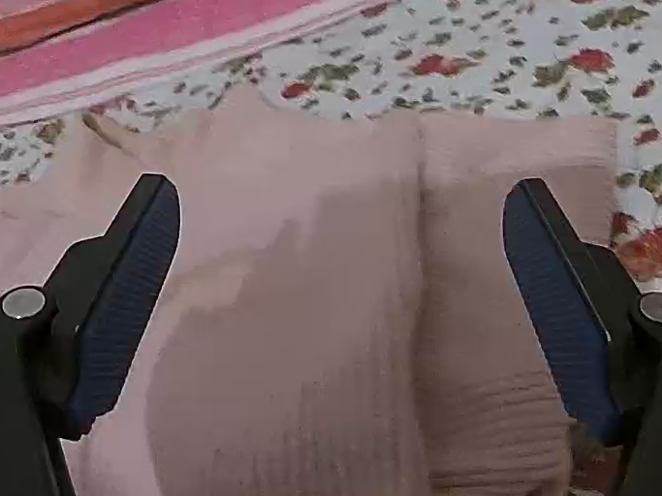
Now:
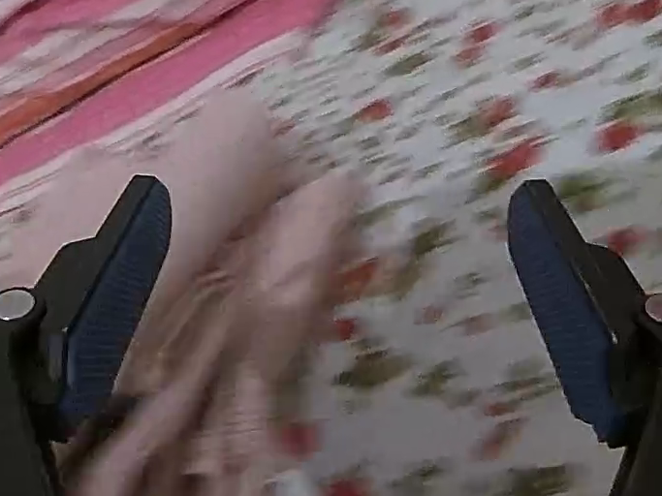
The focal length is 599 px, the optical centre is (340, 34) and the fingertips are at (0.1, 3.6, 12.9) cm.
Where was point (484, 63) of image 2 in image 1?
out of view
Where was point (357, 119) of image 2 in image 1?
[563, 68]
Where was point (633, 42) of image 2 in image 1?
out of view
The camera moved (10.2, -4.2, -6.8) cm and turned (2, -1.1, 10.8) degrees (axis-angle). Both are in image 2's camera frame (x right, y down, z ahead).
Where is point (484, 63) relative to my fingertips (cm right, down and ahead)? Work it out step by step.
Match in image 1: out of view, so can't triangulate
Depth ≈ 30.7 cm
Right of the camera = (x - centre x) * depth / focal length = (484 - 340) * 30.7 / 599 = 7.4 cm
Down from the camera = (y - centre y) * depth / focal length = (63 - 34) * 30.7 / 599 = 1.5 cm
From the fingertips = (right, down, depth) - fingertips = (7.4, 1.5, 30.7) - (0.1, 3.6, 12.9) = (7.3, -2.1, 17.8) cm
Between the fingers? no
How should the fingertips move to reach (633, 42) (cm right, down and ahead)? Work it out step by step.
Match in image 1: out of view, so can't triangulate
Depth ≈ 25.1 cm
Right of the camera ≈ 13.4 cm
Down from the camera ≈ 0.4 cm
From the fingertips = (right, down, depth) - fingertips = (13.4, 0.4, 25.1) - (0.1, 3.6, 12.9) = (13.3, -3.2, 12.2) cm
Between the fingers? no
